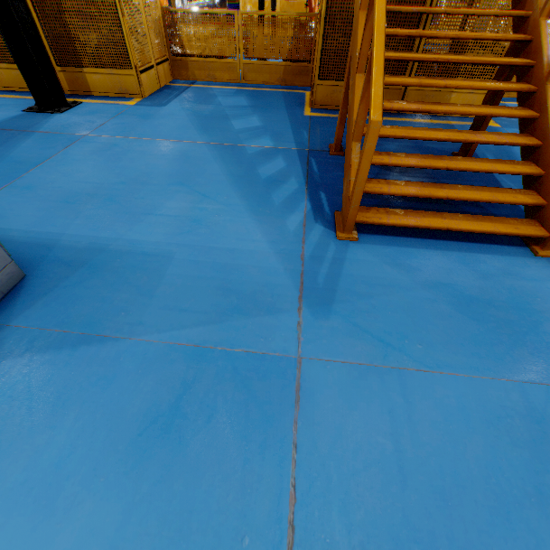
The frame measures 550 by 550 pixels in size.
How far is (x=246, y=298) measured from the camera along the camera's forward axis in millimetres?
2577

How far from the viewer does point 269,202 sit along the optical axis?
3.75 m

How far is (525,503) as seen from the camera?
1.59m

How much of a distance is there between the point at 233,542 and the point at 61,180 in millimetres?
4621

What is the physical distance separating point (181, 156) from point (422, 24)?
526cm

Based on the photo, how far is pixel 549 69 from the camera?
3.30 meters

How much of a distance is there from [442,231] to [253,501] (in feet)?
10.8

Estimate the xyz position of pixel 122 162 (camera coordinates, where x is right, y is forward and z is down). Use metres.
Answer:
(-2.36, 4.47, -1.74)

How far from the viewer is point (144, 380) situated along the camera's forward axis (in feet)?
6.57

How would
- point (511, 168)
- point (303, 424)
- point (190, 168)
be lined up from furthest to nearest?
point (190, 168) > point (511, 168) > point (303, 424)

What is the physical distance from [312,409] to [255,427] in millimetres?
390

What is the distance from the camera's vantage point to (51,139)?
5.02 m

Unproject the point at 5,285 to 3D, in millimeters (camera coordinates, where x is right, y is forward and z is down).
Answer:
(-2357, 2493, 97)

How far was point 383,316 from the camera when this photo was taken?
2.48m

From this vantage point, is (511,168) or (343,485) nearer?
(343,485)

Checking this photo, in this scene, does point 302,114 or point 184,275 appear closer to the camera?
point 184,275

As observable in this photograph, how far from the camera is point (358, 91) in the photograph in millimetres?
3394

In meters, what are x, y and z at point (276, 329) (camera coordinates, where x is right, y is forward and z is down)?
(0.01, 2.35, 0.45)

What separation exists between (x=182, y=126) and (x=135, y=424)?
217 inches

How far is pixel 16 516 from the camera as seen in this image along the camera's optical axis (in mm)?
1461

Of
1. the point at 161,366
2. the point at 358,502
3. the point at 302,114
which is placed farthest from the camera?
the point at 302,114

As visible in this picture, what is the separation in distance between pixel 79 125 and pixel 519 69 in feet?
23.2

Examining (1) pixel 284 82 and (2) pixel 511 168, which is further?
(1) pixel 284 82
